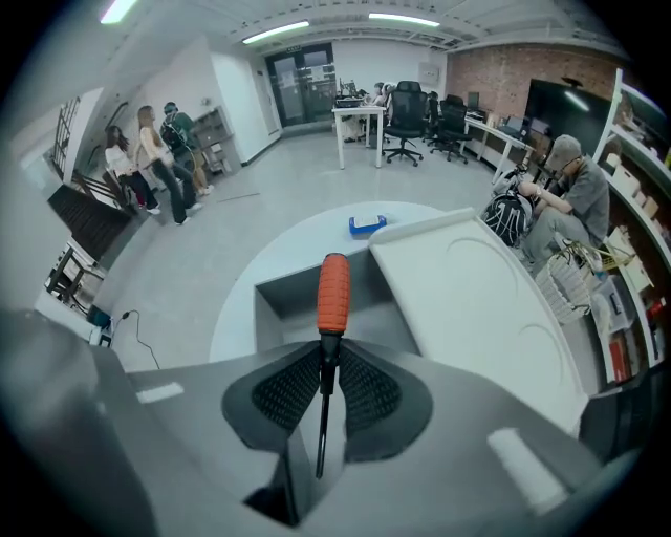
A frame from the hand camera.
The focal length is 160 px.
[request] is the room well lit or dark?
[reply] it's well lit, with bright strip lights on the ceiling.
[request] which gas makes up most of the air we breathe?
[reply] nitrogen
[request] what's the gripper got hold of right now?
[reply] it's holding a screwdriver with a red-orange handle and a black shaft.
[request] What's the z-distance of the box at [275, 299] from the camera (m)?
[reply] 0.186 metres
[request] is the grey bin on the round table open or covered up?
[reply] it's open at the top, so you can see inside it.
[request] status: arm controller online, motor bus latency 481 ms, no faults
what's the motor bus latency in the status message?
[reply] 481 ms
